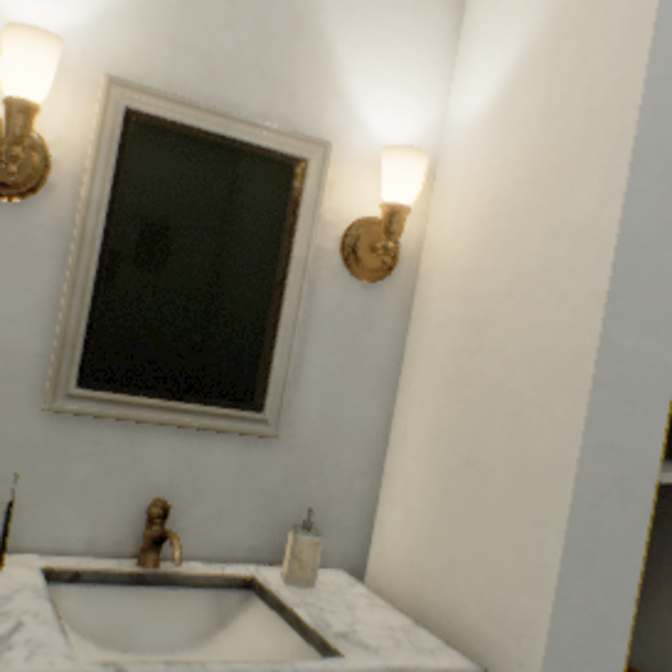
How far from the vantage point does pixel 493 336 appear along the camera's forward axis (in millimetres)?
1591

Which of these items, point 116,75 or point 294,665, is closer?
point 294,665

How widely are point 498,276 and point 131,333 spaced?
74 cm

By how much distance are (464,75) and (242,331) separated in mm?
782

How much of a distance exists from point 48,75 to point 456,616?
125 cm

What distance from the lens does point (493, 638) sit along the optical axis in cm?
145

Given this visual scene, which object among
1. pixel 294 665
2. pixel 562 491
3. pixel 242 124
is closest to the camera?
pixel 294 665

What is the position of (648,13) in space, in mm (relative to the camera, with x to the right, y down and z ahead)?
(524, -549, 1386)

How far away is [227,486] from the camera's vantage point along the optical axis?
1659mm

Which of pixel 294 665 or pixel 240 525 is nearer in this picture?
pixel 294 665

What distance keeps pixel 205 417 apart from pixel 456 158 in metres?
0.80

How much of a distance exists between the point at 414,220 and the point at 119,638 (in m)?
1.09

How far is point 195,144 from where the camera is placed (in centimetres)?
157

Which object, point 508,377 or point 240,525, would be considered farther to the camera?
point 240,525

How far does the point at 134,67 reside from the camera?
1508 millimetres

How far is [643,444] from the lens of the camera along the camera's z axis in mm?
1430

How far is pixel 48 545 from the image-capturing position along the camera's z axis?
1.49 m

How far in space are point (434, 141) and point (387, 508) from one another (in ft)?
2.80

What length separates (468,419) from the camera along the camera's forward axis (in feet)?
5.29

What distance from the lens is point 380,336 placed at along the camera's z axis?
5.96ft

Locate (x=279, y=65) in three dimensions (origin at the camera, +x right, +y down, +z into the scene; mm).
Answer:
(-126, -570, 1654)

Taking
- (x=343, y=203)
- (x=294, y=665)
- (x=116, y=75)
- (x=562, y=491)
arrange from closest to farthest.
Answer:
1. (x=294, y=665)
2. (x=562, y=491)
3. (x=116, y=75)
4. (x=343, y=203)

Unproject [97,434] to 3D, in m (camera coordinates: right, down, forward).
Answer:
(-0.48, 0.19, 1.52)
